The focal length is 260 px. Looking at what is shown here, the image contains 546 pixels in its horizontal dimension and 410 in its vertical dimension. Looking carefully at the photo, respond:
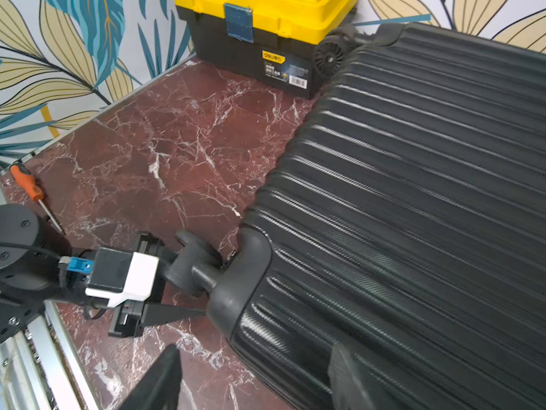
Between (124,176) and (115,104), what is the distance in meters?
0.220

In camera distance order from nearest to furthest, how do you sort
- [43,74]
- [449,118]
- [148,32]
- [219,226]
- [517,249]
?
[517,249], [449,118], [219,226], [43,74], [148,32]

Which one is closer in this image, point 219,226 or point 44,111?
point 219,226

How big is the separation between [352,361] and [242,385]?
0.321m

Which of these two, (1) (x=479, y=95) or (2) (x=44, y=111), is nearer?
(1) (x=479, y=95)

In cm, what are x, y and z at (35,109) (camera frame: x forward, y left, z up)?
(56.4, 54.3, 20.2)

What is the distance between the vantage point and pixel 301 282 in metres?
0.178

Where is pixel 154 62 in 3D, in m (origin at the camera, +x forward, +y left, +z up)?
(0.708, 0.329, 0.366)

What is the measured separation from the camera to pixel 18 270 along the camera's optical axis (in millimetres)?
203

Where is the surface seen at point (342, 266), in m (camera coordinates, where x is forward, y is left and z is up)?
(0.185, -0.047, -0.039)

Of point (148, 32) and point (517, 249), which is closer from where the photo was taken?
point (517, 249)

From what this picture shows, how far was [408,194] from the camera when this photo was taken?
0.214 m

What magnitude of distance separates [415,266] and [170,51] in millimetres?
793

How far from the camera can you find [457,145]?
23.7 centimetres

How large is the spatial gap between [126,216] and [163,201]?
0.230 feet

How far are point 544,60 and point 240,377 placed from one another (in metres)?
0.471

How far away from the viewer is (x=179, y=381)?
91mm

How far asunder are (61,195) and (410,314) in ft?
1.969

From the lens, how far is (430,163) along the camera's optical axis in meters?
0.228

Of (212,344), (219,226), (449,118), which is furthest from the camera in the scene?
(219,226)

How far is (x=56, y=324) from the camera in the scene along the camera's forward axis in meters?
0.377

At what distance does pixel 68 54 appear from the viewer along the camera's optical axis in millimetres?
555

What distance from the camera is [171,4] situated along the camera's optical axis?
2.164 ft
